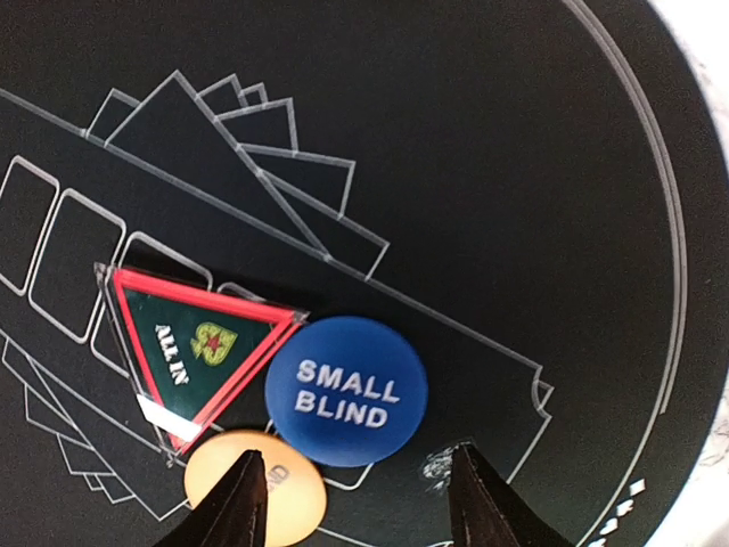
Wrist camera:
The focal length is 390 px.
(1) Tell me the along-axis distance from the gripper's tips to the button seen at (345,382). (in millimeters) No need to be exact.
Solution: 25 mm
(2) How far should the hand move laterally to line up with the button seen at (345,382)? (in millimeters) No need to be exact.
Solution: left by 4 mm
